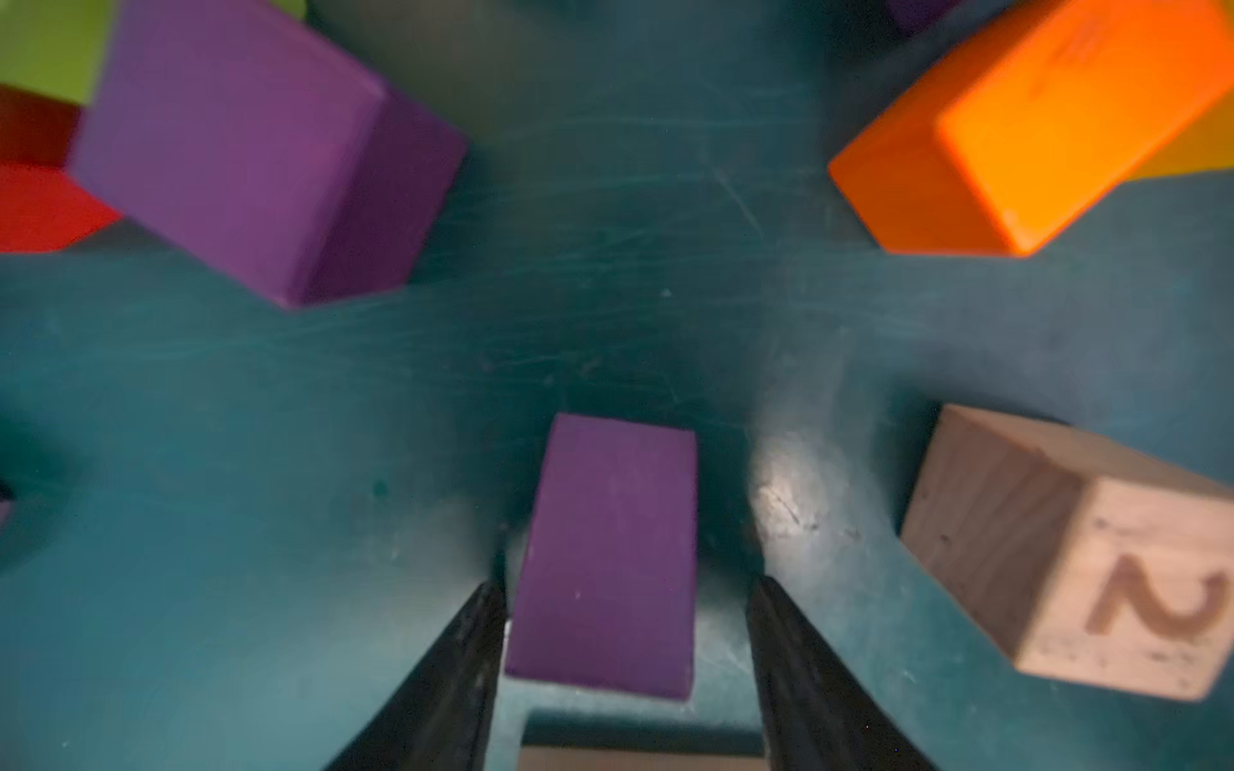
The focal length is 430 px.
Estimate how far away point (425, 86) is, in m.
0.08
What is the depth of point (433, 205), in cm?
7.7
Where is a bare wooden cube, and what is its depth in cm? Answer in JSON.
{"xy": [1077, 541], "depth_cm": 6.0}
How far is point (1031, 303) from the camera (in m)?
0.08
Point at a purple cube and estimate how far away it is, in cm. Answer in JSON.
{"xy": [246, 140], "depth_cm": 5.2}
